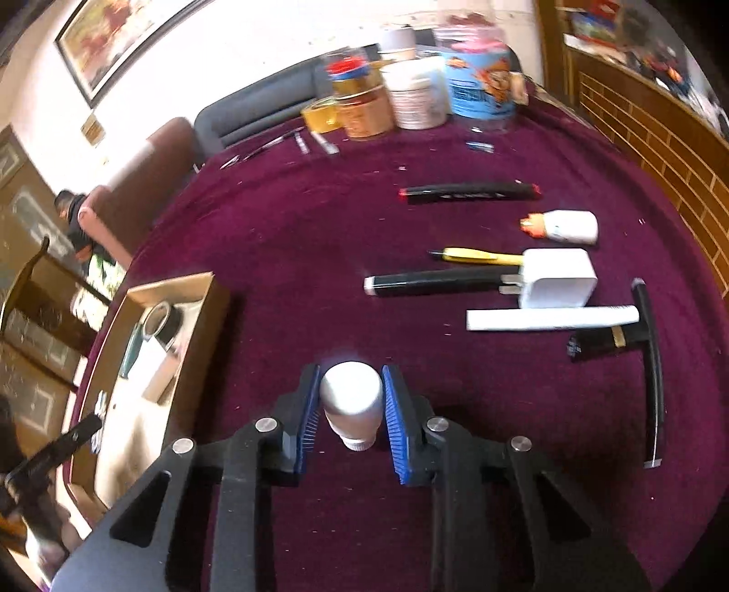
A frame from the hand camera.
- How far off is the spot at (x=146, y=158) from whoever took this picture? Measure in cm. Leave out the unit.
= 108
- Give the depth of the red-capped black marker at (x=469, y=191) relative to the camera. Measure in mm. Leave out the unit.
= 243
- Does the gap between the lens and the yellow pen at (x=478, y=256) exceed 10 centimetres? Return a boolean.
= True
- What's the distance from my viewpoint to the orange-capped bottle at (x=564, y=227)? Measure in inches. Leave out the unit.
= 7
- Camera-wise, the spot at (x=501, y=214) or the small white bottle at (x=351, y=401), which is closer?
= small white bottle at (x=351, y=401)
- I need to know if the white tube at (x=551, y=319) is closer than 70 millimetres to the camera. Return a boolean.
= False
